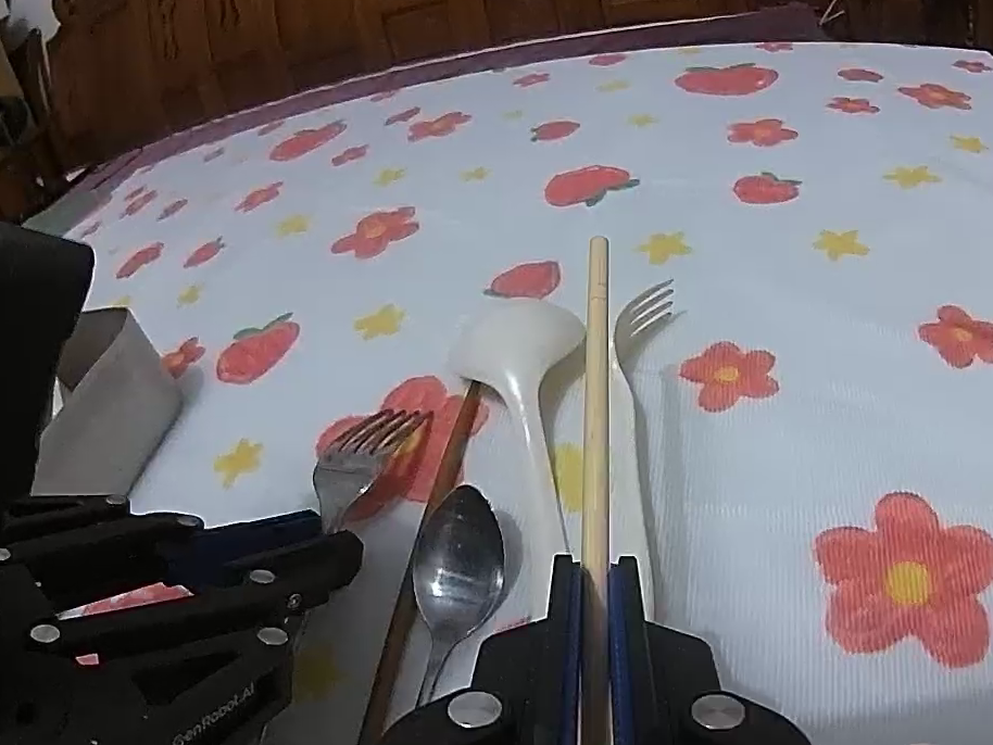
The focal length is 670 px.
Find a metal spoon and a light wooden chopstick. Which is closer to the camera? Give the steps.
Metal spoon: at (462, 562), depth ≈ 18.5 cm
Light wooden chopstick: at (594, 493), depth ≈ 13.5 cm
Comparison: 13.5 < 18.5
Closer to the camera: light wooden chopstick
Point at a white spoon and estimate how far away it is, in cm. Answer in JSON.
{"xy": [516, 341], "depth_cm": 24.0}
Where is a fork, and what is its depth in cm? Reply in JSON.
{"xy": [359, 453], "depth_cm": 21.8}
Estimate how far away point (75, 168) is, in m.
1.470
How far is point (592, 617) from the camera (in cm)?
11.6
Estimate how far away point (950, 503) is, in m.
0.181
